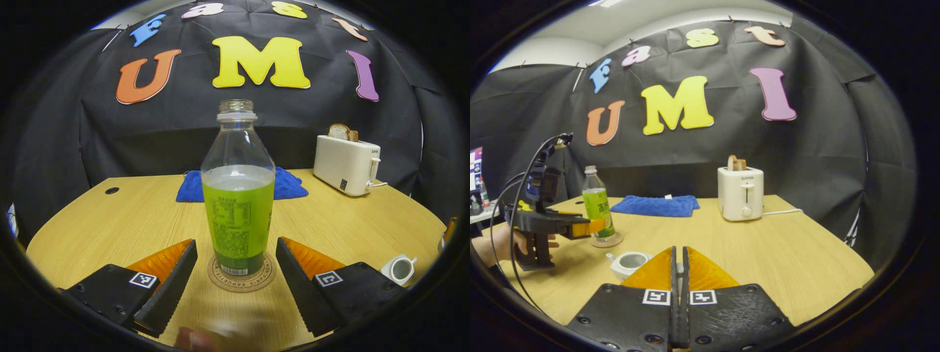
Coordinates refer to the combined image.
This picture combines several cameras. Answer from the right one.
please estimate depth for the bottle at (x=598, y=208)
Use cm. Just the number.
29.2
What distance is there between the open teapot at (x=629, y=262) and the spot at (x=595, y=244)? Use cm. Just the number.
20.2
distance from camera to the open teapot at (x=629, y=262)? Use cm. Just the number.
18.2
